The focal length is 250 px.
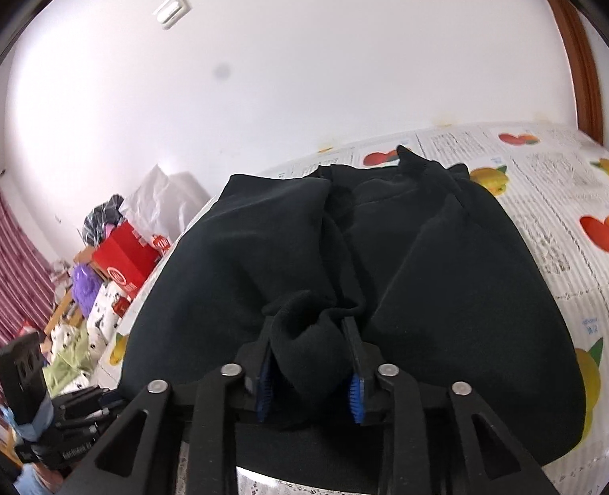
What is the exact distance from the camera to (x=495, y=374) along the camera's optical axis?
86mm

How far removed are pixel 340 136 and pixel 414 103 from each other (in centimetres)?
17.0

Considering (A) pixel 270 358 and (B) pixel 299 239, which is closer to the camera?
(A) pixel 270 358

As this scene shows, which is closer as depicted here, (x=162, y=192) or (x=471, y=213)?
(x=471, y=213)

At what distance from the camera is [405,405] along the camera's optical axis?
0.189 feet

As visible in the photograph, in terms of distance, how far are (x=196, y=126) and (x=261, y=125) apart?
175mm

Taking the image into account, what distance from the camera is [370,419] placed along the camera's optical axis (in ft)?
0.207

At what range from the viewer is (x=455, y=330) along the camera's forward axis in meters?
0.114

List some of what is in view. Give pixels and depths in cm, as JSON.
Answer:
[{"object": "red box", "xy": [125, 261], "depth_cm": 60.4}, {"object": "dark garment", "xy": [384, 269], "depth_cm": 16.1}]

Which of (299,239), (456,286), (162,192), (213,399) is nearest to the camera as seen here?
(213,399)

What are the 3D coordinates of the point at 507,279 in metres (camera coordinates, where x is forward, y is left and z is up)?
(0.120, -0.134, -0.019)

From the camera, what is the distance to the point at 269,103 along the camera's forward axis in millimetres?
456

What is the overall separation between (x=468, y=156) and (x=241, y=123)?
1.511 feet

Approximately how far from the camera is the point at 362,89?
39.4 cm

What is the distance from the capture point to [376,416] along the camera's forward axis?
0.063m

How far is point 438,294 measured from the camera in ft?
0.437

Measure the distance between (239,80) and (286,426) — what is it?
57.0 centimetres

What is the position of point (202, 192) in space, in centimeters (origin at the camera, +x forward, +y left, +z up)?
(64.7, 28.8, 15.9)
